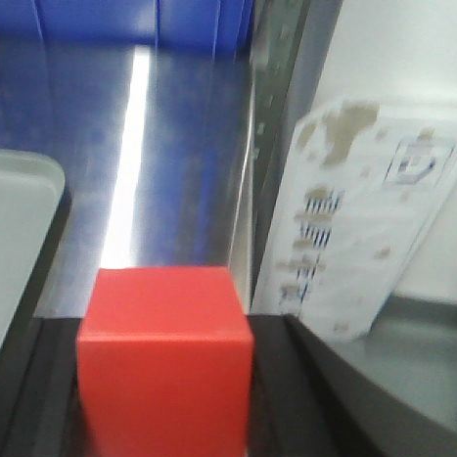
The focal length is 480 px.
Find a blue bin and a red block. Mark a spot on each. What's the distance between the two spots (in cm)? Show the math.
Blue bin: pixel (213, 26), depth ≈ 51.9 cm
Red block: pixel (165, 342), depth ≈ 8.6 cm
Offset across the image ≈ 23.2 cm
Depth offset = 51.9 - 8.6 = 43.3 cm
Straight-line distance = sqrt(offset across the image^2 + depth offset^2) = sqrt(23.2^2 + 43.3^2) = 49.1 cm
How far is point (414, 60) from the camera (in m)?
0.715
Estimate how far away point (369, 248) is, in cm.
97.0
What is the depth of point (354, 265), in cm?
100.9
